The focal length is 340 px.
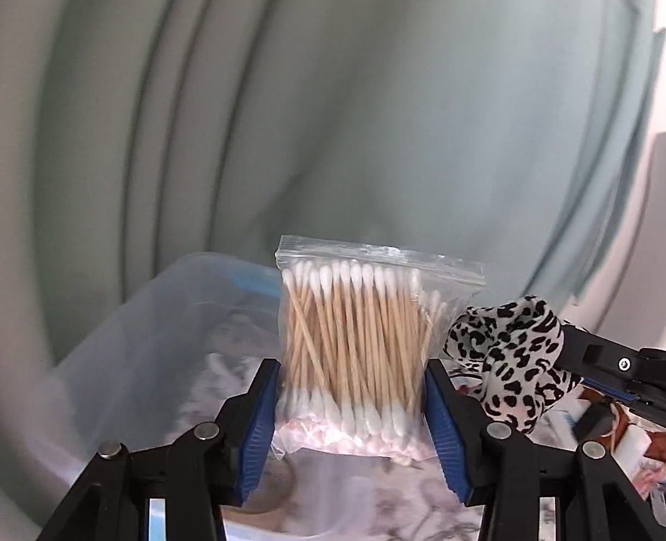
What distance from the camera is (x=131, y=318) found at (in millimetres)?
234

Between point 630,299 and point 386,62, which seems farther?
point 630,299

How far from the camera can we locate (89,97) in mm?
181

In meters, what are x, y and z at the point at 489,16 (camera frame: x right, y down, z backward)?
(0.192, -0.322, -0.298)

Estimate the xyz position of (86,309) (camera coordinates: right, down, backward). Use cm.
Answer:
(-23.3, 3.4, -25.4)

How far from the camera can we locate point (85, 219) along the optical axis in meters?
0.226

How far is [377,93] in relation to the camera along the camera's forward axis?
373 mm

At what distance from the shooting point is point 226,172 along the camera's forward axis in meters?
0.413

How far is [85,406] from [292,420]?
0.578 feet

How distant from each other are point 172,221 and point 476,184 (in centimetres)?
38.1

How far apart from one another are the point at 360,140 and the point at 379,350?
0.347 meters

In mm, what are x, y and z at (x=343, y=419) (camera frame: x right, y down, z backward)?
(3, 49, -104)

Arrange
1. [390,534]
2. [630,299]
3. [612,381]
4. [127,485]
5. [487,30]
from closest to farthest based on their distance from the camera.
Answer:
[127,485], [612,381], [390,534], [487,30], [630,299]

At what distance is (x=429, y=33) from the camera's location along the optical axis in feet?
1.069

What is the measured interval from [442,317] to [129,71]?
0.933ft

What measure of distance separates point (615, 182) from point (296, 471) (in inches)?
22.14

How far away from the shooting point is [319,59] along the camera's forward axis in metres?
0.361

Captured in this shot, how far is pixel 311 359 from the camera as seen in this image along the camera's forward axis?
115 mm

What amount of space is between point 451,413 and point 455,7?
0.444 metres

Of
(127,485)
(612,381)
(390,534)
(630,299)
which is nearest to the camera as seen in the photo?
(127,485)

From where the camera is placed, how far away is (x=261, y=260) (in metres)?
0.496

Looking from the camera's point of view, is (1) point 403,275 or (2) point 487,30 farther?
(2) point 487,30

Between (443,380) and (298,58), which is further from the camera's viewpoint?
(298,58)
